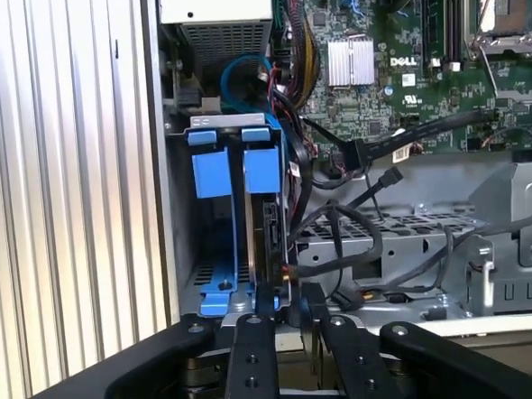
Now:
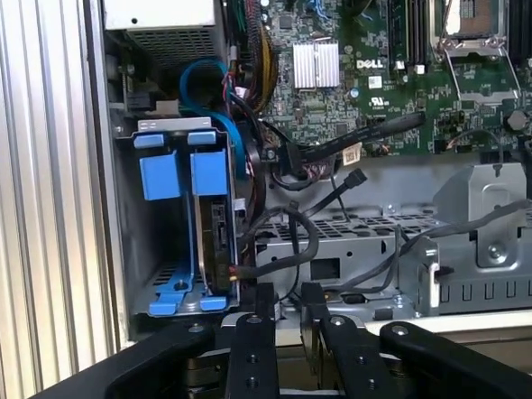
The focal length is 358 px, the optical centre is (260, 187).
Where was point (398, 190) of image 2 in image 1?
[429, 188]
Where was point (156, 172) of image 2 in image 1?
[209, 170]
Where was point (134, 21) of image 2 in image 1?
[190, 15]
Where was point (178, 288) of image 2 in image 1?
[222, 288]
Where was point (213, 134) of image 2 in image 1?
[266, 130]
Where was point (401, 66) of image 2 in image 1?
[437, 63]
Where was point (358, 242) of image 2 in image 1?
[400, 241]
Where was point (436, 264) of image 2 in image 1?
[491, 263]
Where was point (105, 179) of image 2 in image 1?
[159, 176]
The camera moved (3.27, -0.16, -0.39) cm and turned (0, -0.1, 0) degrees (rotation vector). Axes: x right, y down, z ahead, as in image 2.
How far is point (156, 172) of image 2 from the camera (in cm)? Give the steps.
Match in image 1: (209, 170)
Lens distortion: small
Without the rotation = (209, 170) rotated by (0, 0.1, 0) degrees = (210, 170)
Shift in x = 210 - 156 = 54 px
Pixels from centre = 210 - 260 = -50 px
Depth = (focal length * move right - pixels from centre * move ahead) / shift = (358 * 3.27 - (-50) * (-0.39)) / 54 = (1170.66 - 19.5) / 54 = 1151.16 / 54 = 21.3 cm
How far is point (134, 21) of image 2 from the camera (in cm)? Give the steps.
Match in image 1: (190, 15)
Lens distortion: small
Without the rotation = (190, 15) rotated by (0, 0.1, 0) degrees = (191, 15)
Shift in x = 191 - 134 = 57 px
Pixels from centre = 191 - 260 = -69 px
Depth = (focal length * move right - pixels from centre * move ahead) / shift = (358 * 3.27 - (-69) * (-0.39)) / 57 = (1170.66 - 26.91) / 57 = 1143.75 / 57 = 20.1 cm
